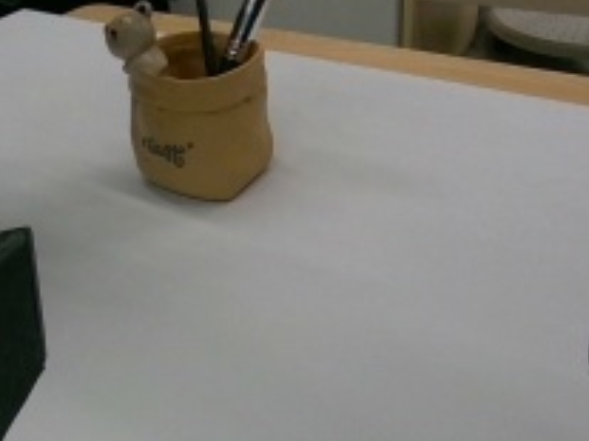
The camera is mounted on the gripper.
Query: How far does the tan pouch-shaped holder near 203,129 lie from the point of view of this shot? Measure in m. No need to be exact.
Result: 0.33 metres
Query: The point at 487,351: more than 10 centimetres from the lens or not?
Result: Yes
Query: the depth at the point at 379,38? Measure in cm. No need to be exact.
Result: 161 centimetres
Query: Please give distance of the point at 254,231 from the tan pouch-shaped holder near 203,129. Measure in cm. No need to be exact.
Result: 6 centimetres
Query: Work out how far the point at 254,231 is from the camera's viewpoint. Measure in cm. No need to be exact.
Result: 33 centimetres
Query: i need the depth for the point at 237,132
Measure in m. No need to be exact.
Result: 0.34 metres
